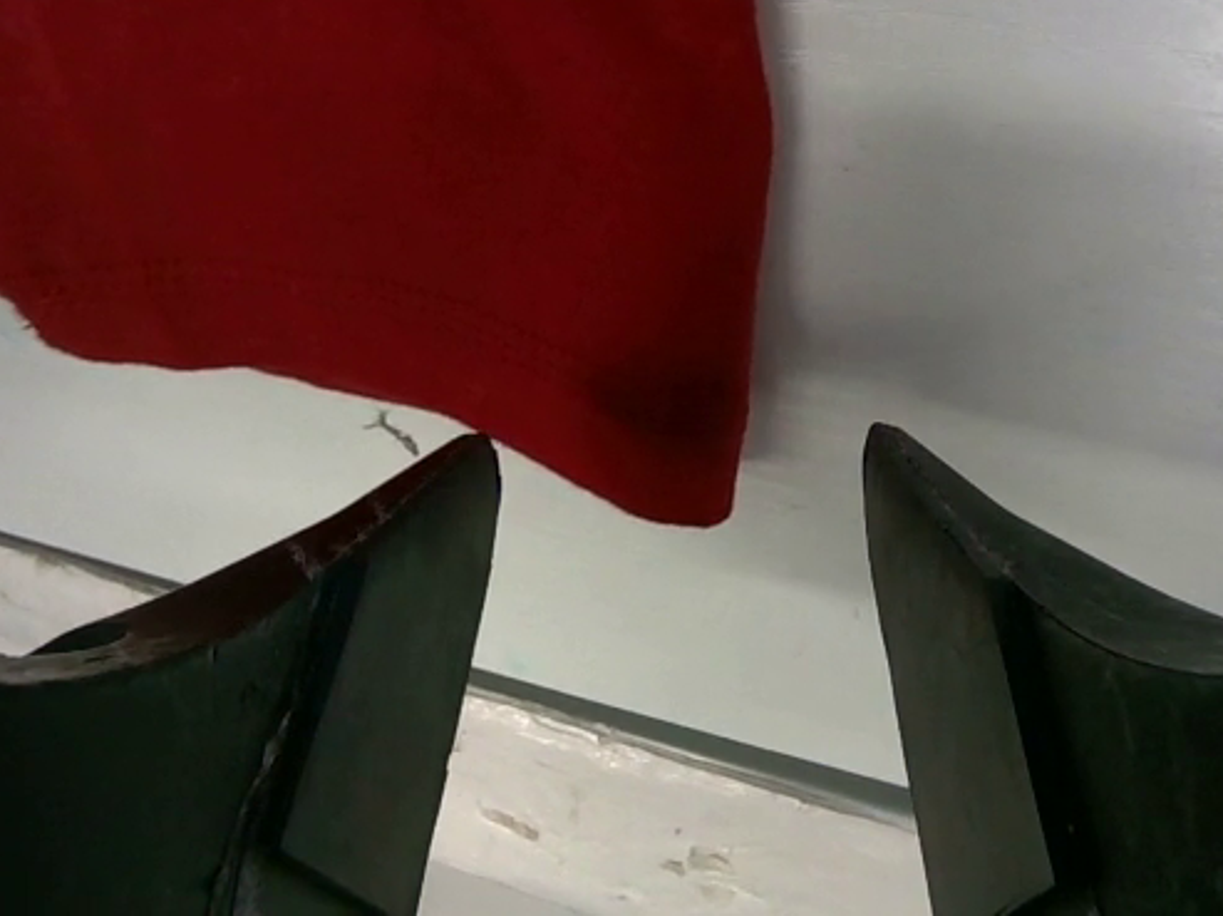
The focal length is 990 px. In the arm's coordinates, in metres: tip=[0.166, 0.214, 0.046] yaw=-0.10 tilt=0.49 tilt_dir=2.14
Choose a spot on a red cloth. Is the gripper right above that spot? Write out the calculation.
Red cloth: pixel (338, 45)
Going straight down, the gripper lands at: (711, 404)
Gap right in the image ≈ -0.057 m
Gap up in the image ≈ 0.057 m
Image right, in the arm's axes = (cos(yaw), sin(yaw)) = (cos(-0.10), sin(-0.10)) = (0.995, -0.100)
Image up, in the arm's axes = (-sin(yaw), cos(yaw)) = (0.100, 0.995)
Move = gap right × image right + gap up × image up = -0.057 × (0.995, -0.100) + 0.057 × (0.100, 0.995) = (-0.051, 0.062) m
Target = tip + move = (0.166, 0.214) + (-0.051, 0.062) = (0.115, 0.276) m
Length of the move = √((-0.051)² + 0.062²) = 0.080 m
Lined up (within 0.02 m)? 0.080 ≥ 0.02, so no
